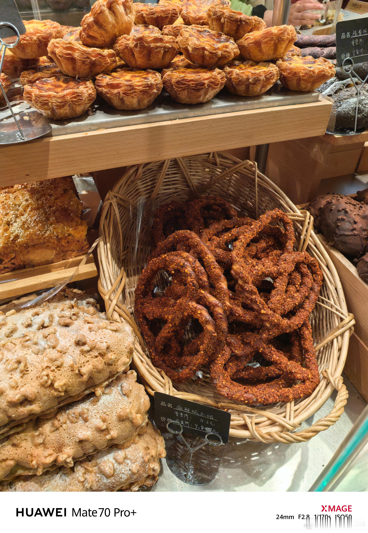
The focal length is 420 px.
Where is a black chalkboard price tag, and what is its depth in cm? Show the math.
Location: (191, 416)
Endpoints: (155, 405), (229, 427)
Apparent size = √((229 − 155)² + (427 − 405)²) = 77 px
Real size ≈ 8.7 cm
Depth = focal length × real size / apparent size = 420 × 8.7 / 77 = 47.5 cm
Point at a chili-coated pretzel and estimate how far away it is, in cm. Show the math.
Location: (271, 387)
Endpoints: (216, 388), (317, 368)
Apparent size = √((317 − 216)² + (388 − 368)²) = 103 px
Real size ≈ 12.1 cm
Depth = focal length × real size / apparent size = 420 × 12.1 / 103 = 49.3 cm
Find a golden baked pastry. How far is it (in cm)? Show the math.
Location: (60, 97)
Endpoints: (23, 97), (95, 96)
Apparent size = √((95 − 23)² + (97 − 96)²) = 72 px
Real size ≈ 7.4 cm
Depth = focal length × real size / apparent size = 420 × 7.4 / 72 = 43.2 cm
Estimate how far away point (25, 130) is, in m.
0.43
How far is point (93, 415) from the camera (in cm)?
44.8
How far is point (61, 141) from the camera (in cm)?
43.7
